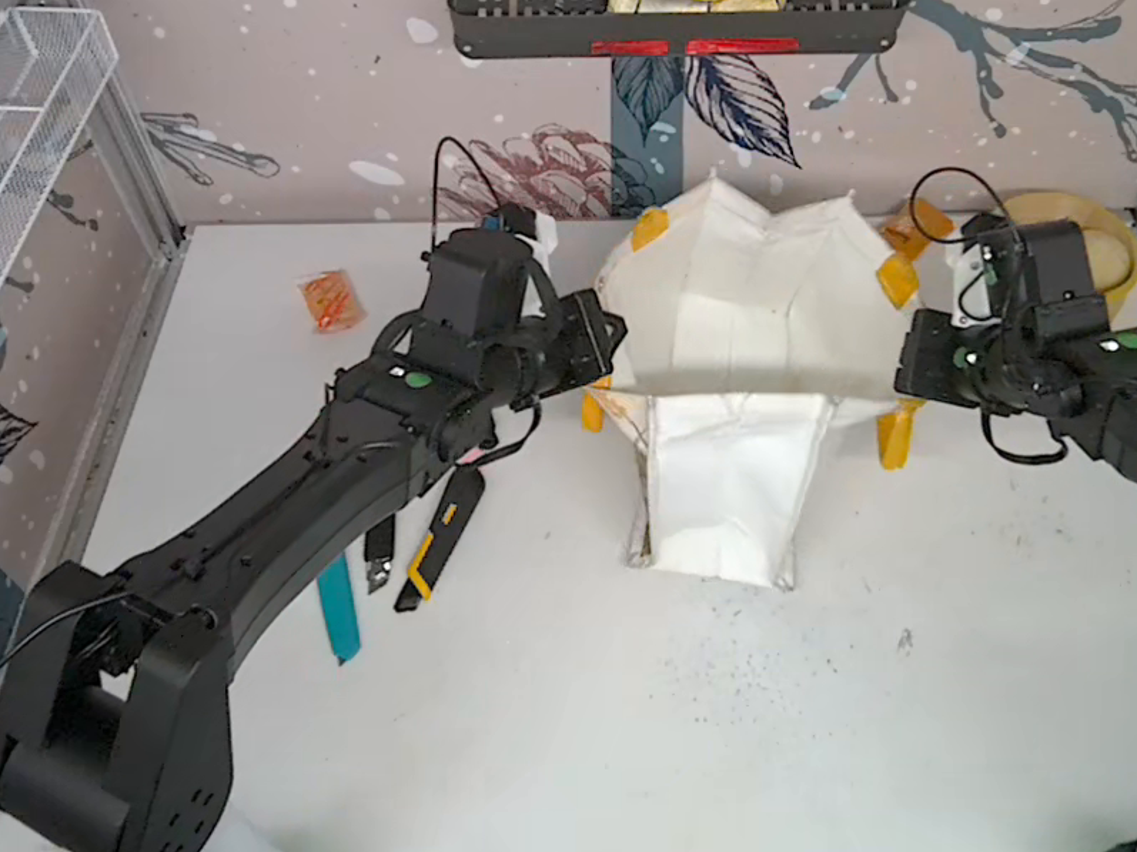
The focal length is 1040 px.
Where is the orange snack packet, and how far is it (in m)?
(333, 303), 1.134 m
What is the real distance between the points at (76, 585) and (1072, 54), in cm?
108.6
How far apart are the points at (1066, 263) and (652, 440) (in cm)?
31.2
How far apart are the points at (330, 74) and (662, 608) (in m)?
0.665
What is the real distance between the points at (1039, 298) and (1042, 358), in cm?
4.2
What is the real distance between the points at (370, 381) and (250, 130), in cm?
65.3
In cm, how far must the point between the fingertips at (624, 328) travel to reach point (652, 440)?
11.2
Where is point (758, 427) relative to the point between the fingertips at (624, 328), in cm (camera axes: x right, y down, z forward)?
10.2, 7.4, -6.0
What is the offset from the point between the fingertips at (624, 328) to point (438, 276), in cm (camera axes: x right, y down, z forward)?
-12.0, -3.7, -20.0
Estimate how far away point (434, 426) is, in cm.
60.5
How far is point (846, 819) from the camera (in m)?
0.822
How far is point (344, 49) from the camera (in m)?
1.105
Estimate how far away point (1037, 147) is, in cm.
122.6
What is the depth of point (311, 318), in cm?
113.9
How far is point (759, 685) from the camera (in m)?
0.879
